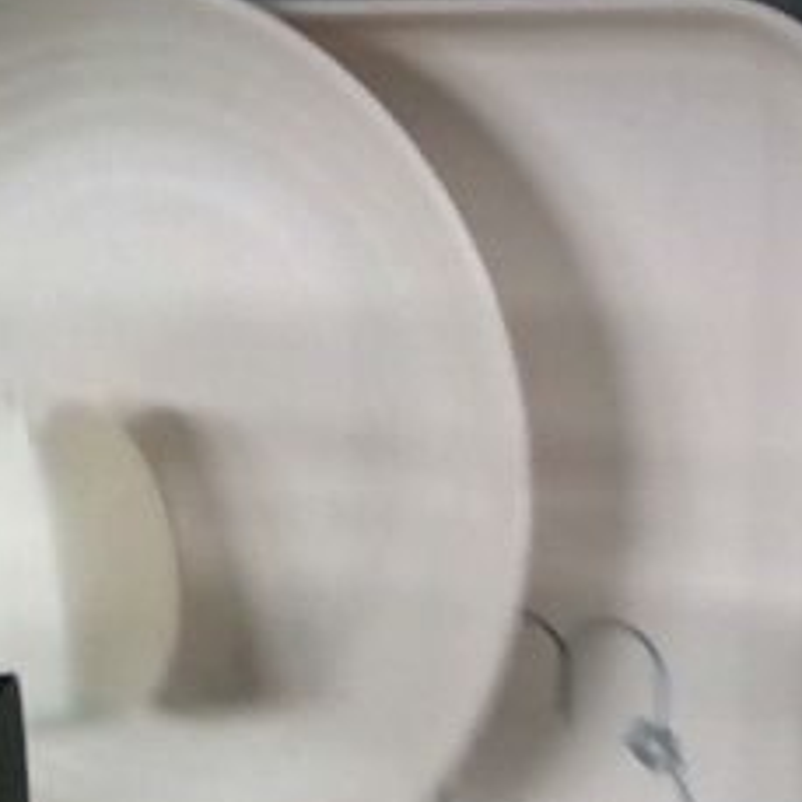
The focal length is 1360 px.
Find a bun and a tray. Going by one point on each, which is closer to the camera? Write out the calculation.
Bun: pixel (40, 565), depth ~ 30.3 cm
Tray: pixel (758, 309), depth ~ 25.9 cm
Depths: 25.9 < 30.3
Answer: tray
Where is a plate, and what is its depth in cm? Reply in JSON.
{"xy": [337, 278], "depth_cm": 28.7}
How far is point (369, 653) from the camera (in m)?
0.287
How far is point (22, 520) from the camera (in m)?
0.306
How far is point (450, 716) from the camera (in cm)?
28.2
